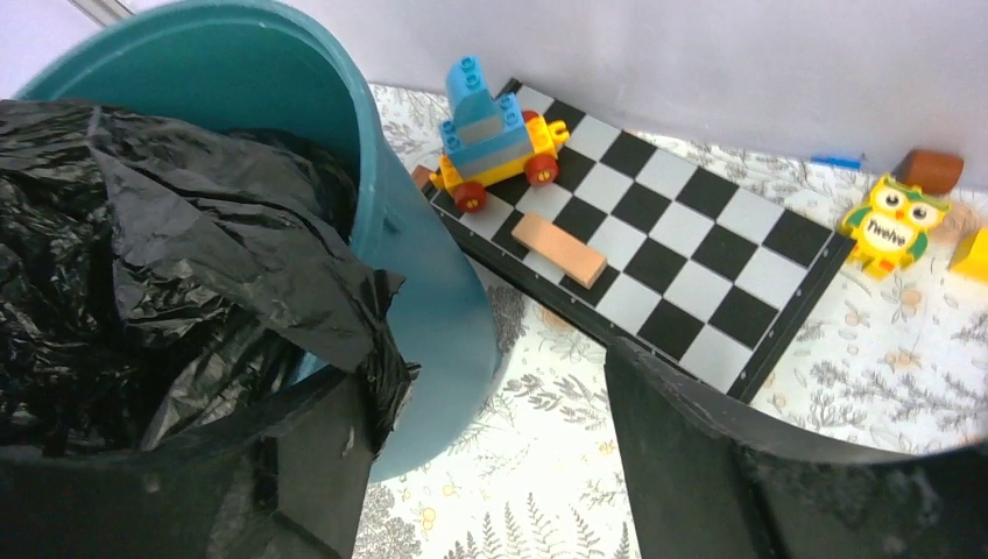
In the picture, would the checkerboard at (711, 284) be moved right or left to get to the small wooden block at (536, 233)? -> left
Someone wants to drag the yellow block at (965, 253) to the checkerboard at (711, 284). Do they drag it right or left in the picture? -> left
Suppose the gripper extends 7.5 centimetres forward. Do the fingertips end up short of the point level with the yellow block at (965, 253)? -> Yep.
